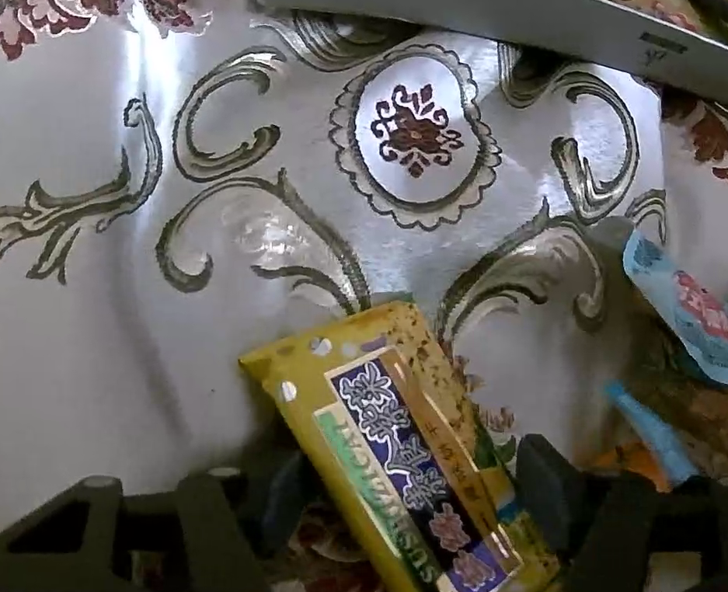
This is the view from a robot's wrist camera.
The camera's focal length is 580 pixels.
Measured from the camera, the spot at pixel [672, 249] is 0.220 metres away.
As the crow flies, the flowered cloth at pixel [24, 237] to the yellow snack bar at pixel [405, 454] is 0.121 metres.
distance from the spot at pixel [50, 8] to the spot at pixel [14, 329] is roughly 0.119 metres
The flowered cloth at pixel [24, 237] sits 0.143 metres from the camera.
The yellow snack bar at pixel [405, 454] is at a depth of 0.144 metres.
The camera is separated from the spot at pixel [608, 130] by 0.209 metres.
